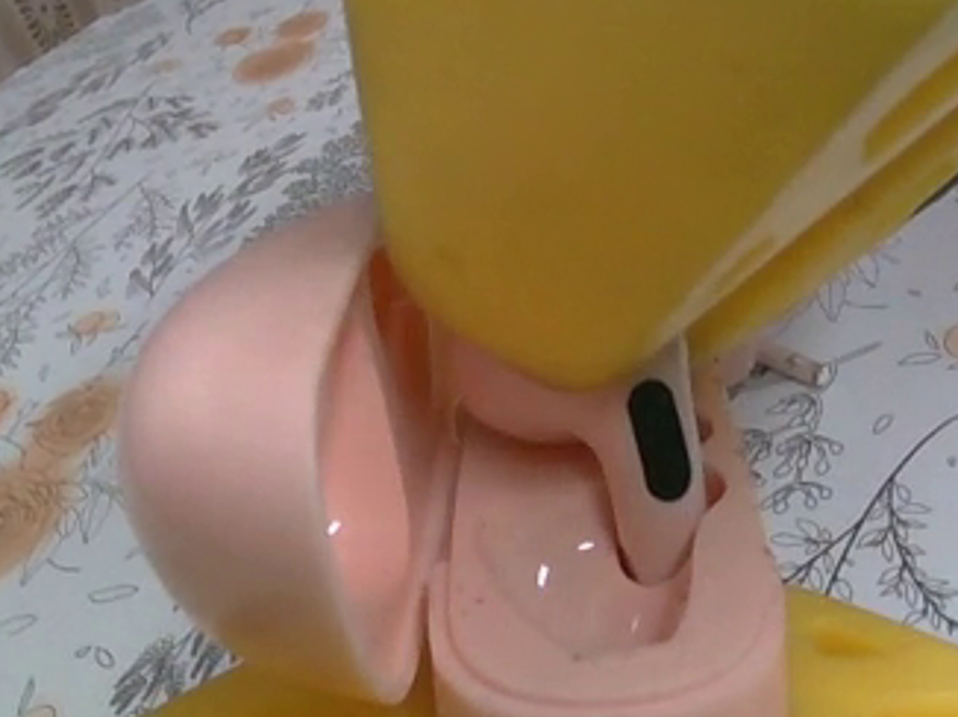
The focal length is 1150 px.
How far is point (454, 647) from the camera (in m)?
0.061
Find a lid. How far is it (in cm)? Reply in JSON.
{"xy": [286, 468], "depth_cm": 5.5}
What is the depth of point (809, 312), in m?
0.312
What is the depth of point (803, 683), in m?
0.071
